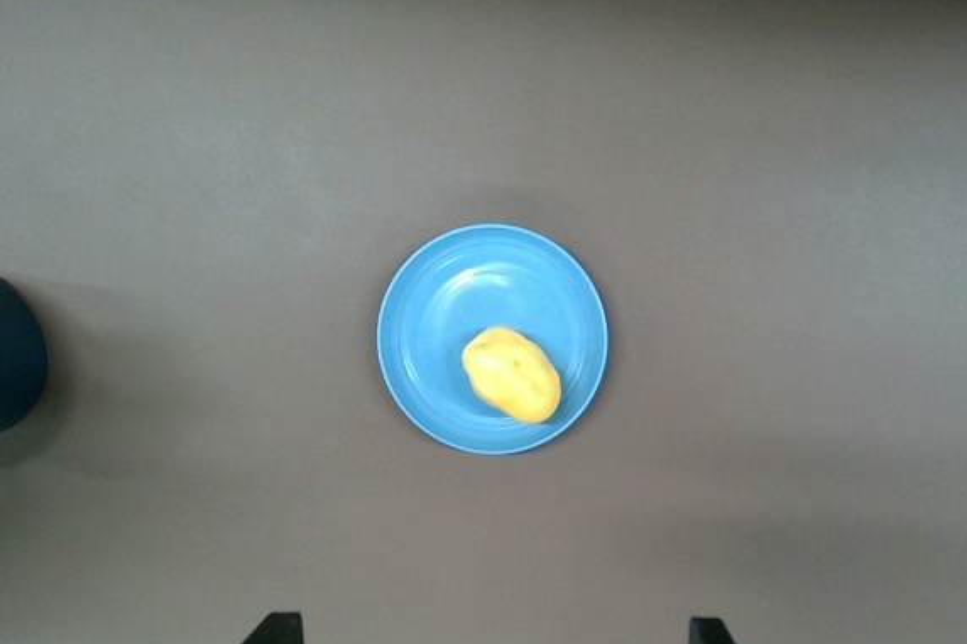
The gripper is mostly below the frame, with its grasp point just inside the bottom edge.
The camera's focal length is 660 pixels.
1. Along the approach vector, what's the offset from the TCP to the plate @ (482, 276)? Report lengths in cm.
Looks like 42.9 centimeters.
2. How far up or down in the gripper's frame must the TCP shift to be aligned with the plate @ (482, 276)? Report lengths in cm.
Go 11.4 centimeters up.
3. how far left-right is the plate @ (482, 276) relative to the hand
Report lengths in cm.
My estimate is 4.0 centimeters left.
